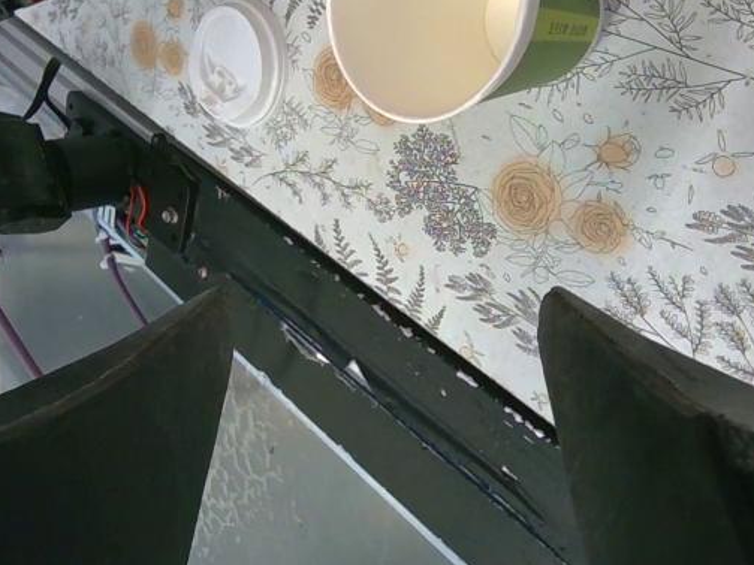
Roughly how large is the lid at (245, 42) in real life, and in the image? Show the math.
Actual size ≈ 8.6 cm
Endpoints: (223, 120), (257, 0)
Size in the image = √((257 - 223)² + (120 - 0)²) = 125 px
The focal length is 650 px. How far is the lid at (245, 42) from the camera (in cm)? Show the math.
Depth = focal length × actual size / size in the image = 650 × 8.6 / 125 = 44.7 cm
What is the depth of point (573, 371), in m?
0.121
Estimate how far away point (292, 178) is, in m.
0.453
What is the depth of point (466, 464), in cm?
40.1
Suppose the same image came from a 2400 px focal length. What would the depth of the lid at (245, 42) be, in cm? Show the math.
Depth = focal length × actual size / size in the image = 2400 × 8.6 / 125 = 165.1 cm
